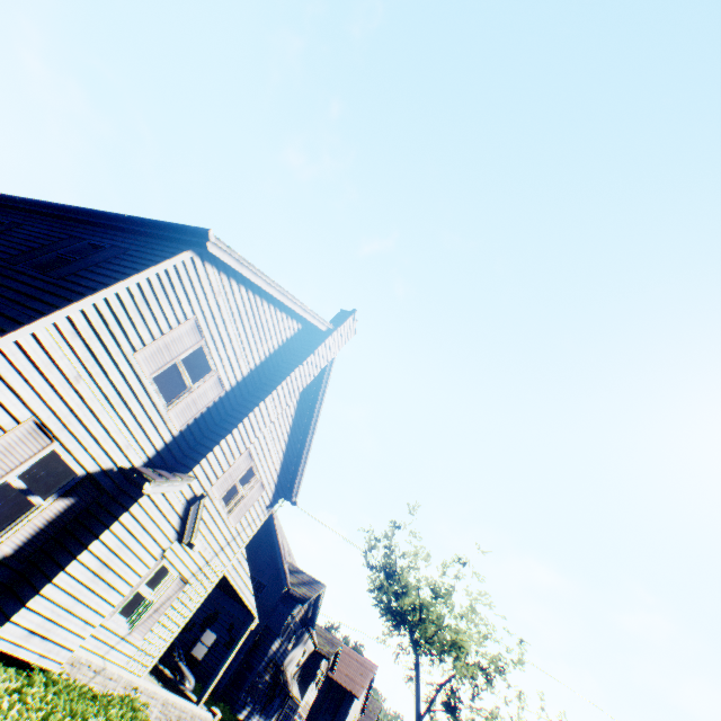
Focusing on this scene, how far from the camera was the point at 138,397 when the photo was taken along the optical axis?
308 inches

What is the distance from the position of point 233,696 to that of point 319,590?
7429 mm

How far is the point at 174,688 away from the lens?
585 inches

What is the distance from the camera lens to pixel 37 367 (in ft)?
20.0

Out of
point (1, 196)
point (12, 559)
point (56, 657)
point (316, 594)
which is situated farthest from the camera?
point (316, 594)

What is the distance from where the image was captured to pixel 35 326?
19.3 ft

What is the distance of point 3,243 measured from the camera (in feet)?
29.8

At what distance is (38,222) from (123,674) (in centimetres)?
1255

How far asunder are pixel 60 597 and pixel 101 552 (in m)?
0.89

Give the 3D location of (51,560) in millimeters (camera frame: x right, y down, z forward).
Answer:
(-5971, 3861, 6961)

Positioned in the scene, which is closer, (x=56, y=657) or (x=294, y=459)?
(x=56, y=657)

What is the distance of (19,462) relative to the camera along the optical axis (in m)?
6.20

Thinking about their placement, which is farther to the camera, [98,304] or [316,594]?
[316,594]

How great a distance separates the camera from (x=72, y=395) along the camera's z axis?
6.68 m

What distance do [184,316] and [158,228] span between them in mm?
2142

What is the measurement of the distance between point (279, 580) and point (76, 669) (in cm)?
1961

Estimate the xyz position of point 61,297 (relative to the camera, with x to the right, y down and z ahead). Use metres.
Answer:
(-5.43, -1.13, 6.54)

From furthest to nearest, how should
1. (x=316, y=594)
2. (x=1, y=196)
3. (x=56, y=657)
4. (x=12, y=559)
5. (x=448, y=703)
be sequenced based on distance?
(x=448, y=703), (x=316, y=594), (x=1, y=196), (x=56, y=657), (x=12, y=559)

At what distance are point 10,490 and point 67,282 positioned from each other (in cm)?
397

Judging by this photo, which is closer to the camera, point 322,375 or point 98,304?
point 98,304

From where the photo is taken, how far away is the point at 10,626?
625 cm

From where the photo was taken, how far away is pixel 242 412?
10406 mm

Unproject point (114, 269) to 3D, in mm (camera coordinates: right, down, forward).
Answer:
(-5054, -1862, 7402)
